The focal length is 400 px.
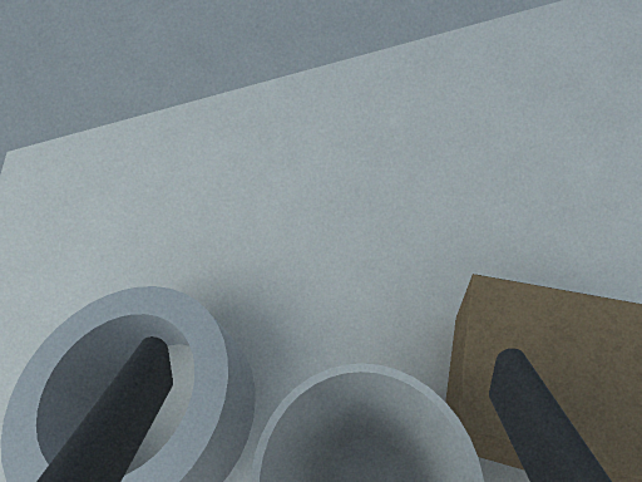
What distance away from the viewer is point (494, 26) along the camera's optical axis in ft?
1.28

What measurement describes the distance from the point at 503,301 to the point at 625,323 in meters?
0.05

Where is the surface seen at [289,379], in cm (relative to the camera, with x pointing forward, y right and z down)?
(22.9, -1.8, 7.9)

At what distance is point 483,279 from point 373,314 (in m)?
0.08

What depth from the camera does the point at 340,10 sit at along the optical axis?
1.95m

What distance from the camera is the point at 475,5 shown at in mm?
1826

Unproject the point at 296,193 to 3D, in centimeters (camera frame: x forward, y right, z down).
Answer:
(30.5, -1.9, -3.6)

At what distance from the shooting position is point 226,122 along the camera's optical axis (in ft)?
1.19

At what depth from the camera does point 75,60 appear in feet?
6.62

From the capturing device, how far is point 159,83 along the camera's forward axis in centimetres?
181.2

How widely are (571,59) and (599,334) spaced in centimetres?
28.5

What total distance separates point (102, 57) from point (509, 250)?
231.8 centimetres

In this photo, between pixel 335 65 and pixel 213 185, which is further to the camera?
pixel 335 65

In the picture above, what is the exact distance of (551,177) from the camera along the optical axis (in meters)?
0.28

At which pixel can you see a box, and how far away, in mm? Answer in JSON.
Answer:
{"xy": [566, 355], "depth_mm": 165}

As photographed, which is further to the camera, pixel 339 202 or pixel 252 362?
pixel 339 202

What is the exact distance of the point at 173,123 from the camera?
0.37 meters

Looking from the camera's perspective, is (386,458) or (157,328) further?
(157,328)
